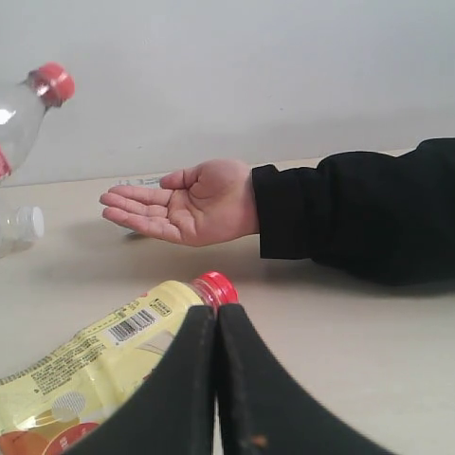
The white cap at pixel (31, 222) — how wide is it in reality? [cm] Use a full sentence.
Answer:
Width-wise, the white cap at pixel (31, 222) comes in at 3.0 cm.
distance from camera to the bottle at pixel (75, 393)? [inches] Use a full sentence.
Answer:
Along the camera's viewing axis, the bottle at pixel (75, 393) is 8.8 in out.
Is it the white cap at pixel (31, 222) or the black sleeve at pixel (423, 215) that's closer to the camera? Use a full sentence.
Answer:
Depth-wise, of the white cap at pixel (31, 222) and the black sleeve at pixel (423, 215), the nearer is the black sleeve.
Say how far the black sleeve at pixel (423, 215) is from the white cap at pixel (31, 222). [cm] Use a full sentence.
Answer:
Measured point to point, the black sleeve at pixel (423, 215) and the white cap at pixel (31, 222) are 40.3 cm apart.
